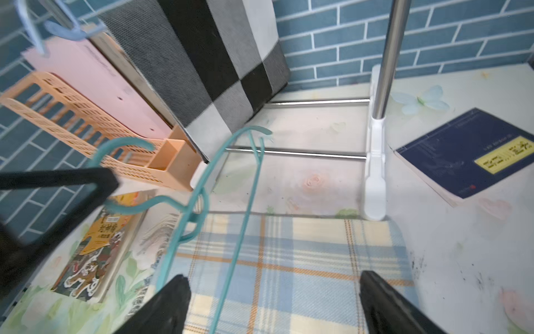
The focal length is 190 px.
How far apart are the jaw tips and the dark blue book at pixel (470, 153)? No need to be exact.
43 cm.

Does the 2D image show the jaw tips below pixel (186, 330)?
No.

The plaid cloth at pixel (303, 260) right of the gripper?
Yes.

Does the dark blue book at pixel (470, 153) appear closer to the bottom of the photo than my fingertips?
No.

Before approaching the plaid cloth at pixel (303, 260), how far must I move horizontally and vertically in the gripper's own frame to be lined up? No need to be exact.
Right: 5 cm, down: 17 cm.

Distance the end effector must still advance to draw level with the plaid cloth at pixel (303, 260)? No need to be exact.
15 cm.

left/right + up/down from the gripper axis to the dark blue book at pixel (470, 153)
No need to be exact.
Right: 35 cm, down: 3 cm.

